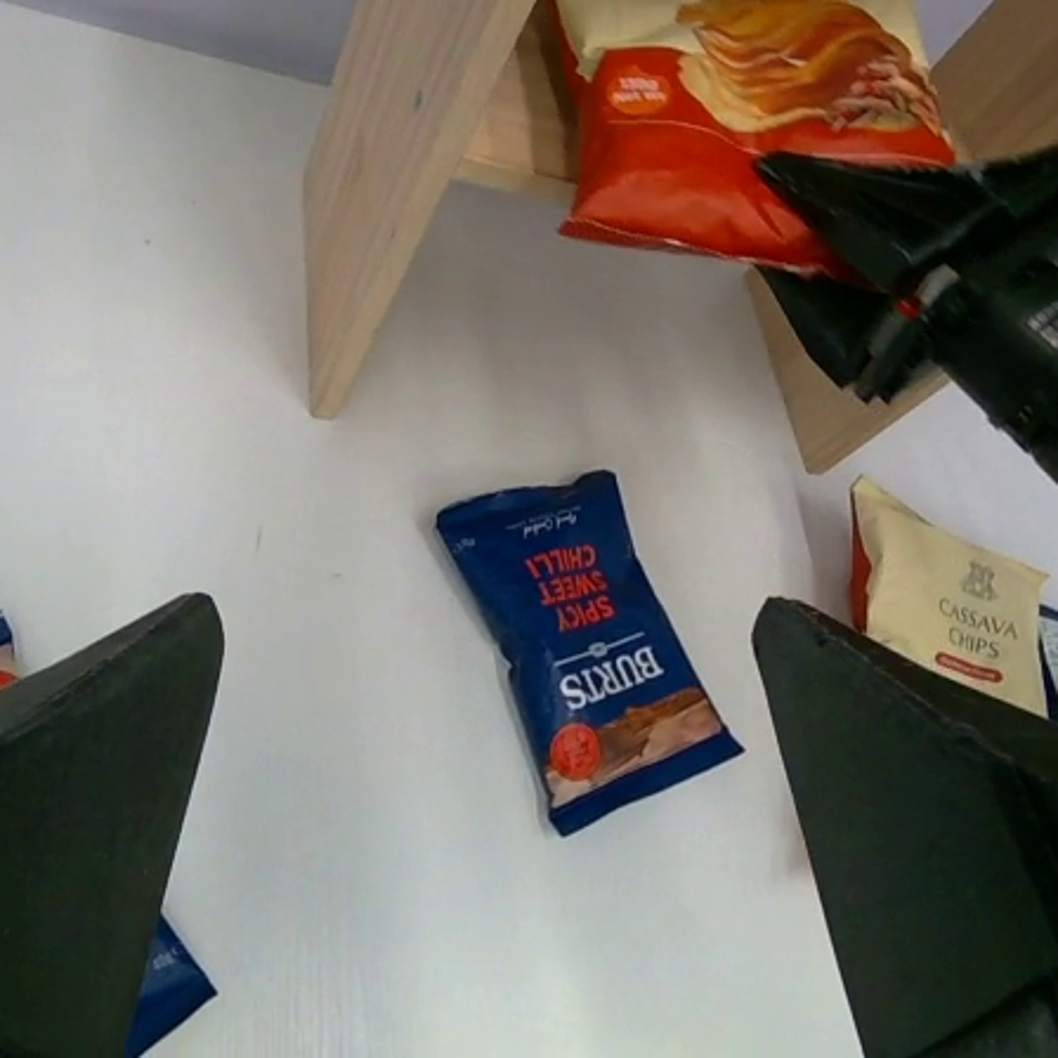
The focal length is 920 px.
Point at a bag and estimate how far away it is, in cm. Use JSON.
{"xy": [726, 43], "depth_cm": 39.4}
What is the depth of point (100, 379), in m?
0.509
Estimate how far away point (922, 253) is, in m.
0.341
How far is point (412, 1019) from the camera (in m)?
0.422
